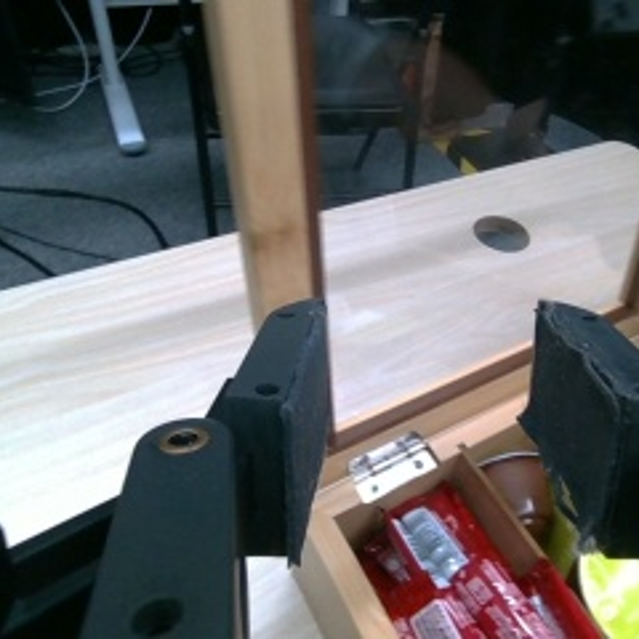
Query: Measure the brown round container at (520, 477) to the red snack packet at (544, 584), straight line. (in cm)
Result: 5.7 cm.
